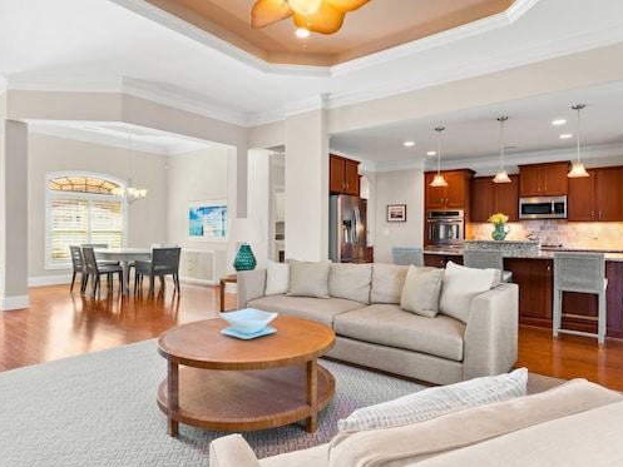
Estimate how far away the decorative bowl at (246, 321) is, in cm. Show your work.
Opposite edges: (226, 322), (277, 314)
Physical size ≈ 34.3 cm
Size in pixels = √((277 - 226)² + (322 - 314)²) = 52 px
Focal length ≈ 400 px
Depth = focal length · physical size / size in pixels = 400 · 34.3 / 52 = 263.8 cm
